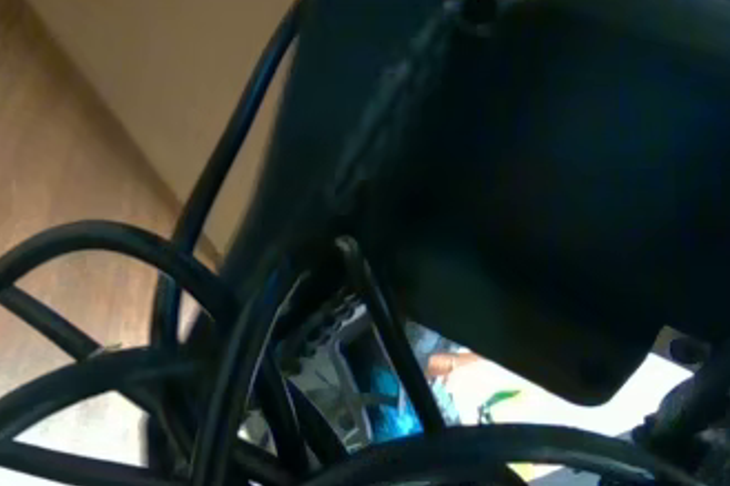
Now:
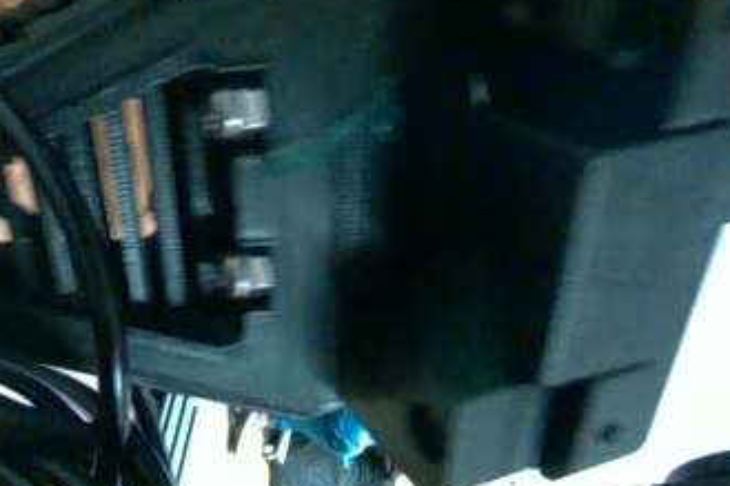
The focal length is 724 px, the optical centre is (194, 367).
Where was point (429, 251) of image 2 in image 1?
moved
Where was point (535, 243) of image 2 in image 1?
moved
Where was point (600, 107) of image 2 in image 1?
moved
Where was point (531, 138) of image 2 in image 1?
moved
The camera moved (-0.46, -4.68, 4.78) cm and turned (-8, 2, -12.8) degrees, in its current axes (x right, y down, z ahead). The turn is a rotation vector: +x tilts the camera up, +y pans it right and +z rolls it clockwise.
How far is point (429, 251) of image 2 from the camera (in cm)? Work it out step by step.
In image 1: it moved, so can't triangulate
Estimated depth ≈ 9.0 cm
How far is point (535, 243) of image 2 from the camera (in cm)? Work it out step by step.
In image 1: it moved, so can't triangulate
Estimated depth ≈ 7.7 cm
